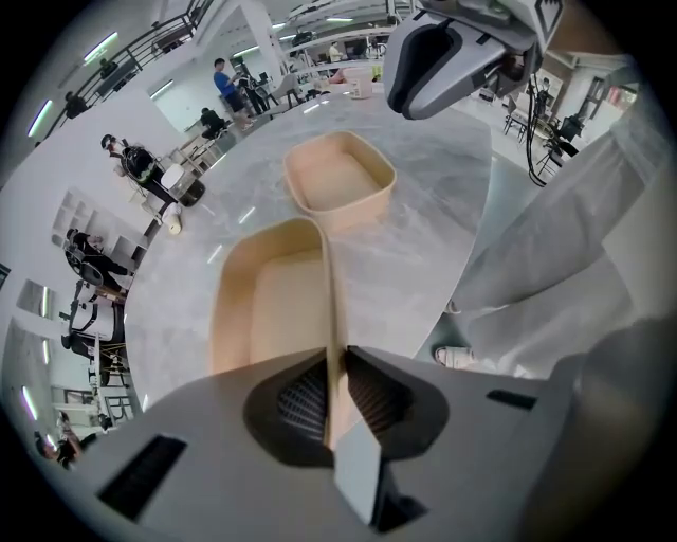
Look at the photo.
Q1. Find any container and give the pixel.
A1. (x=269, y=307)

